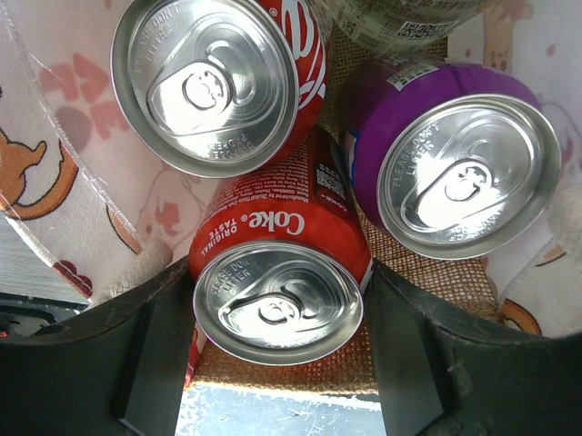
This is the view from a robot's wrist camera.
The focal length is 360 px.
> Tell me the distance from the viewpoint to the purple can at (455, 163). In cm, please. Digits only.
11.2
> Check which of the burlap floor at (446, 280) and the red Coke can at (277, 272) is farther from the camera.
burlap floor
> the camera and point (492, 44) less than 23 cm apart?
yes
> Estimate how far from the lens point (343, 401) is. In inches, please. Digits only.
17.3
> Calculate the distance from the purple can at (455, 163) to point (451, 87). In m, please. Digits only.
0.023
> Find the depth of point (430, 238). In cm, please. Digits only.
13.0
